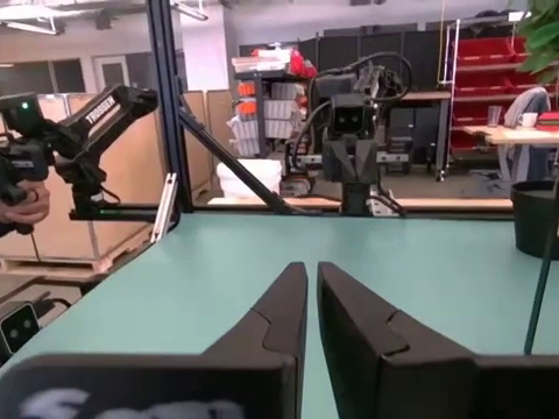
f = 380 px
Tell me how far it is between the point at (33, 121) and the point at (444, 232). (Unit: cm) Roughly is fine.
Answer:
70 centimetres
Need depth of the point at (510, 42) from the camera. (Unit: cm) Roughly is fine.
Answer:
353 centimetres
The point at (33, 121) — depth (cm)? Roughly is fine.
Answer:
58 centimetres
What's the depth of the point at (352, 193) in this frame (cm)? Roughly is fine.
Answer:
74 centimetres
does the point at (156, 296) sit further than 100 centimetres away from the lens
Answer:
no
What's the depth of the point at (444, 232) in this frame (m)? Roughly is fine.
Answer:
0.66 metres
